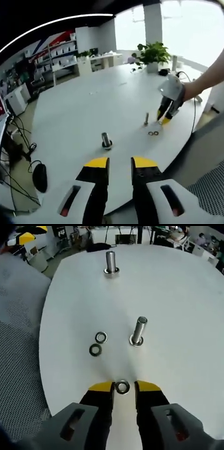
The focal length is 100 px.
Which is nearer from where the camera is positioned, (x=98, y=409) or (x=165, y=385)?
(x=98, y=409)

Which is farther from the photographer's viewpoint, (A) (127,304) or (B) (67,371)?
(A) (127,304)

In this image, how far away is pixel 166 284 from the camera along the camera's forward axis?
7.47 inches

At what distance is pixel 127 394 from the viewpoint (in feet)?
0.39

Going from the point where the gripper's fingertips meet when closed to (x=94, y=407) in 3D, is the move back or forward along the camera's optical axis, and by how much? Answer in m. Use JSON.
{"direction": "back", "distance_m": 0.071}

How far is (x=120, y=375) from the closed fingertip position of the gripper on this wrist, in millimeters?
11

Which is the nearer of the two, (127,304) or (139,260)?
(127,304)

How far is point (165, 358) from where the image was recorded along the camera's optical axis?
131mm

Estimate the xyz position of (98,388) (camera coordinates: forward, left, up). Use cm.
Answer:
(8.5, 1.4, -4.8)

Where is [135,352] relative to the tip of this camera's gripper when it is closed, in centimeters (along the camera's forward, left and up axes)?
(1.3, -1.2, 3.5)

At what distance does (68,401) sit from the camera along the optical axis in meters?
0.12

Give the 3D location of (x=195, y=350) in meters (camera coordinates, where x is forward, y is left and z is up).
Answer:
(0.128, -0.147, -0.023)

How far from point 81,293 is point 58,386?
0.621 feet

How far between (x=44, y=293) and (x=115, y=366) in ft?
0.99

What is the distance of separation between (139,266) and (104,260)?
118mm

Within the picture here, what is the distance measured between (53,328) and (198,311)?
1.036 ft

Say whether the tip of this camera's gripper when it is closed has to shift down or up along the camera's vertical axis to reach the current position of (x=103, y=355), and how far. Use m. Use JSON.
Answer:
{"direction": "up", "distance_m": 0.030}

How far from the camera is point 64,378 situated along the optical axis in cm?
13.3

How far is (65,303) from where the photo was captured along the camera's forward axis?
19.0 cm

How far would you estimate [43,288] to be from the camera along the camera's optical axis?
0.23 metres

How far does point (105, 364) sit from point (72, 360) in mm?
52

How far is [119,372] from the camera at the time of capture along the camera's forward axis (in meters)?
0.13

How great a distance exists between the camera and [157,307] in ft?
0.54

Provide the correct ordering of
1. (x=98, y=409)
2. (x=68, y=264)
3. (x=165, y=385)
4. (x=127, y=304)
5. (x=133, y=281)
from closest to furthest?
1. (x=98, y=409)
2. (x=165, y=385)
3. (x=127, y=304)
4. (x=133, y=281)
5. (x=68, y=264)

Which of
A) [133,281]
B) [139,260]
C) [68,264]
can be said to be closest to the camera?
[133,281]

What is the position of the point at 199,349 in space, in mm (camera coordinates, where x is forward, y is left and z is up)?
(127, -157, -22)

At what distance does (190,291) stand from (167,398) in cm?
26.1
